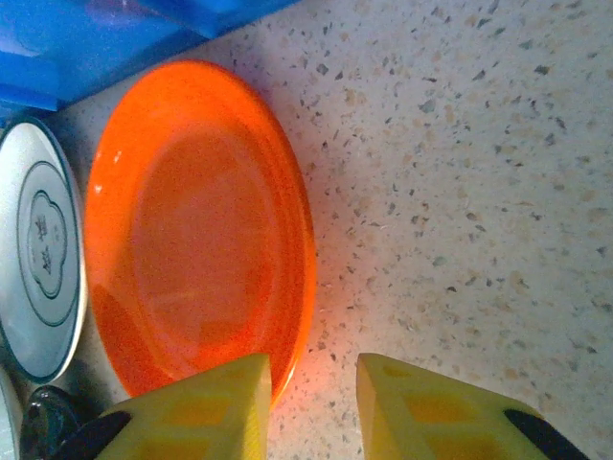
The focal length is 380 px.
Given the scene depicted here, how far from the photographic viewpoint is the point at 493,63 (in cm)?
9.3

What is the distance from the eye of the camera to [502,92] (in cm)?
9.2

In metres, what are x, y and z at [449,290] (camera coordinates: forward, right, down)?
(0.102, 0.039, 0.016)

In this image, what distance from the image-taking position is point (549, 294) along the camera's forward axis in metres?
0.088

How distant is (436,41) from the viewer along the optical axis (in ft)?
0.333

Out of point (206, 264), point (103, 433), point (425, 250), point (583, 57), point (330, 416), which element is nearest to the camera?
point (103, 433)

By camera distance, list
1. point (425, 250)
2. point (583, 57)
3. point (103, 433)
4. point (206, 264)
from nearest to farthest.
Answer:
point (103, 433)
point (583, 57)
point (425, 250)
point (206, 264)

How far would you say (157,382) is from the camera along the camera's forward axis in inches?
6.75

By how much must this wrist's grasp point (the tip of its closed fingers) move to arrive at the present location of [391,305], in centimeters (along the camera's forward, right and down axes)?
(2.0, 2.4, -1.3)

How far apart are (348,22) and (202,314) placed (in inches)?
4.95

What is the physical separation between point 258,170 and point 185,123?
46 millimetres

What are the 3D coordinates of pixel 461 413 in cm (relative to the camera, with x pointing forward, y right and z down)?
(6.6, 2.7, 3.2)

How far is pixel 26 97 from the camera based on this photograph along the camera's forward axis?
207 mm

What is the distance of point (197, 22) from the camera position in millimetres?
129

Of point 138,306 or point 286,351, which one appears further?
point 138,306

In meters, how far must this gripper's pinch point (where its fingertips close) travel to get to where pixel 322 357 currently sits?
0.037

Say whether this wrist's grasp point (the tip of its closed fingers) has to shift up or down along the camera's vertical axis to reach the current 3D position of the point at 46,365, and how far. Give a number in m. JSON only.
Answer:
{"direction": "down", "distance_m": 0.055}

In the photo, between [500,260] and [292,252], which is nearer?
[500,260]

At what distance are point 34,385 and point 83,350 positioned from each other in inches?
4.01

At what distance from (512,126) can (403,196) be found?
0.033 meters

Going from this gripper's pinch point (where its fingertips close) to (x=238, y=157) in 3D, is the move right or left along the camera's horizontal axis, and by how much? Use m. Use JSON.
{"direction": "left", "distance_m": 0.028}

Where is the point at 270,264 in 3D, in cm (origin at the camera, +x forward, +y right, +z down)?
(13.6, -1.3, 1.1)

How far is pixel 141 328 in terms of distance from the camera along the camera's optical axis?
0.188m

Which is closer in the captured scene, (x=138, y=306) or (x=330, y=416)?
(x=330, y=416)

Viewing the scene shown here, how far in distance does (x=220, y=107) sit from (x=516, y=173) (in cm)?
10.1

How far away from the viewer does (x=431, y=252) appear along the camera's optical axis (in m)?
0.105

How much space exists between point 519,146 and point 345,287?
6.4 cm
